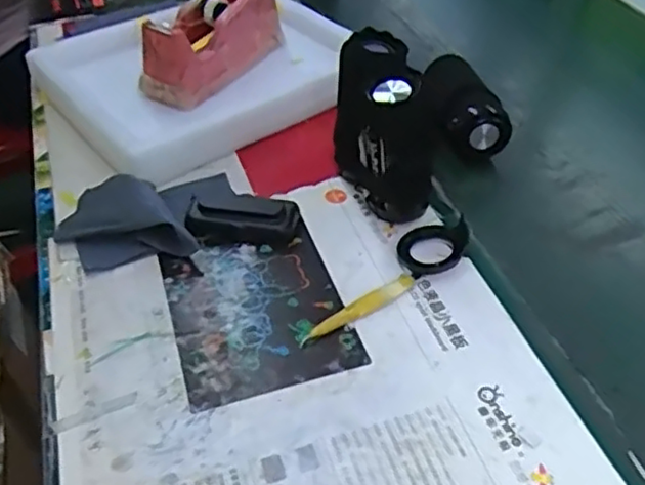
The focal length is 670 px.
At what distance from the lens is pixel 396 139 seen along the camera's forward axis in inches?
23.64

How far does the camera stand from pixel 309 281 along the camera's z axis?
23.97 inches

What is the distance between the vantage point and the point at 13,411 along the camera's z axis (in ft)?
1.995

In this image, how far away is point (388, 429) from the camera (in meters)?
0.502

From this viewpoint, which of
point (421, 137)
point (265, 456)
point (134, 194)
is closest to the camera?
point (265, 456)

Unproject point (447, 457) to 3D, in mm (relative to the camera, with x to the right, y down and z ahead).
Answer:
(90, 153, 486)

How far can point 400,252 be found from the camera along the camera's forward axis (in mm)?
632

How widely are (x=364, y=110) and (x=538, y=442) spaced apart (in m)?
0.304

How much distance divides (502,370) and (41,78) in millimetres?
644

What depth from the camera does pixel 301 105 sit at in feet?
2.589

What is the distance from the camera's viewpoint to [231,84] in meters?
0.838

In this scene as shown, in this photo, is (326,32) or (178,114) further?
(326,32)

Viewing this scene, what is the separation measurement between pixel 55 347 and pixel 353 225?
0.961 feet

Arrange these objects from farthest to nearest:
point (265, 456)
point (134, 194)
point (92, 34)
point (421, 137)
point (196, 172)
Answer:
point (92, 34) > point (196, 172) > point (134, 194) > point (421, 137) > point (265, 456)

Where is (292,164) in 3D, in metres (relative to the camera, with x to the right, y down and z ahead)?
(-0.036, -0.093, 0.803)

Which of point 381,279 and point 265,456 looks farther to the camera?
point 381,279

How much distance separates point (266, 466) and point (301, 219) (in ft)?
0.846

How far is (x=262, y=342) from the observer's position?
1.847 ft

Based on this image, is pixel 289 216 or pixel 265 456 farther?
pixel 289 216

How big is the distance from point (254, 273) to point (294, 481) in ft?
0.674

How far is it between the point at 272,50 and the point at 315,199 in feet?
0.966

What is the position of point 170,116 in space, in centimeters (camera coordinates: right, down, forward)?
(-18.2, -15.1, 80.0)

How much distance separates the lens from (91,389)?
21.05 inches
